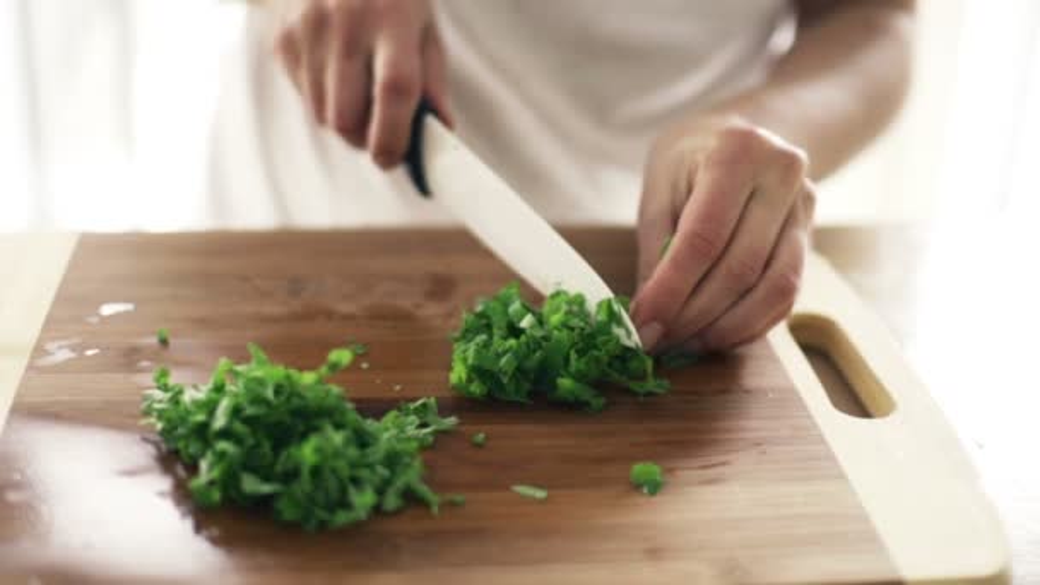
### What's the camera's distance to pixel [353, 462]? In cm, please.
roughly 74.1 centimeters

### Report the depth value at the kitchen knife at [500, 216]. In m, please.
roughly 0.867 meters

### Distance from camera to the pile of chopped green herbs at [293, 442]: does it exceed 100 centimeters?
no

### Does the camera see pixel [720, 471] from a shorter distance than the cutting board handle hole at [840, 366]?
yes

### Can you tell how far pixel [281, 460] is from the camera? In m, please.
roughly 0.735 meters

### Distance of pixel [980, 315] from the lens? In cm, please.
roughly 97.0 centimeters

